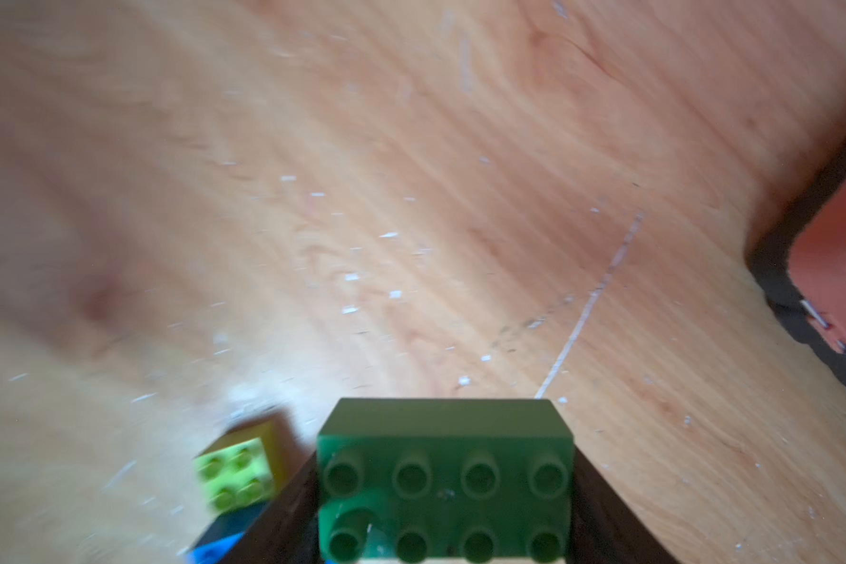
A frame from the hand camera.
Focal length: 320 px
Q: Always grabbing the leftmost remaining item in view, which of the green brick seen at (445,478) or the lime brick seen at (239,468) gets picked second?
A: the green brick
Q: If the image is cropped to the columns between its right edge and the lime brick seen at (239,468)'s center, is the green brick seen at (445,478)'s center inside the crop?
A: yes
